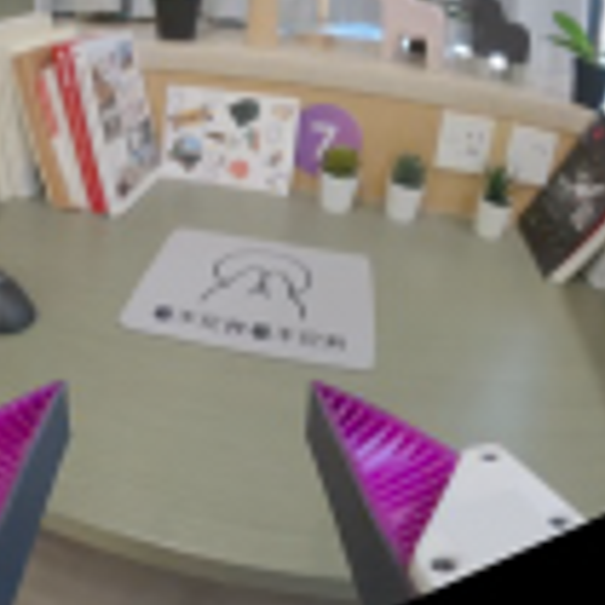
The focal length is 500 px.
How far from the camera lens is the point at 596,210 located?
60.1 centimetres

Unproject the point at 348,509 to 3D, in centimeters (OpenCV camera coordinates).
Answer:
(1.4, 5.1, 11.6)

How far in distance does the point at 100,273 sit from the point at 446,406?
1.305 feet

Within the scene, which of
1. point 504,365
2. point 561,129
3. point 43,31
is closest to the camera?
point 504,365

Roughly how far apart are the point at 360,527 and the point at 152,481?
11.36 inches

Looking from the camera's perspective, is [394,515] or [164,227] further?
[164,227]

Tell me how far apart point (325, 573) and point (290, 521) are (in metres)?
0.051

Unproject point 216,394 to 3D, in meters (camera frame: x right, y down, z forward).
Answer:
(-0.072, 0.082, 0.435)

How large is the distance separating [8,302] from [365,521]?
444mm

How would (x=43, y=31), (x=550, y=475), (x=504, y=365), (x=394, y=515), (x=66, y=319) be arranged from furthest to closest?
(x=43, y=31) → (x=504, y=365) → (x=66, y=319) → (x=550, y=475) → (x=394, y=515)

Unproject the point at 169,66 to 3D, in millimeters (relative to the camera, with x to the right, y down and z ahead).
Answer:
(-191, -354, 681)

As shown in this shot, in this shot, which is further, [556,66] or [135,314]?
[556,66]

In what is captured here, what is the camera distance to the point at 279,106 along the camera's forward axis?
0.707 meters

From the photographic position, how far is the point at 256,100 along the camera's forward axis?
2.308ft

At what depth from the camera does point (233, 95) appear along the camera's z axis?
0.701 metres

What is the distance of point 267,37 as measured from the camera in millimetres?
701

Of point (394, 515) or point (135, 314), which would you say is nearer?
point (394, 515)

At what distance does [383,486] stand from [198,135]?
71.3 cm

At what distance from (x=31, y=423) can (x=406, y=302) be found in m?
0.498

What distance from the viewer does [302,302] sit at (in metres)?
0.555

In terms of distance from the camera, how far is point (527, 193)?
75.3 cm

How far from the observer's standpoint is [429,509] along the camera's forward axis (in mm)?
98

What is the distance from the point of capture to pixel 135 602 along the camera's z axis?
2.929ft
